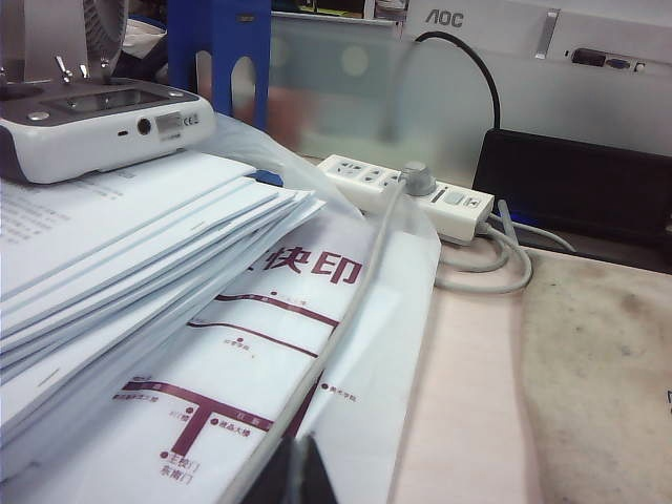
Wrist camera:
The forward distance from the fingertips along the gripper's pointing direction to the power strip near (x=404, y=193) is 40cm.
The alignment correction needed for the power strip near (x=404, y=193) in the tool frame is 7cm to the right and 11cm down.
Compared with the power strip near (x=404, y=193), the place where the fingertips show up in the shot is lower.
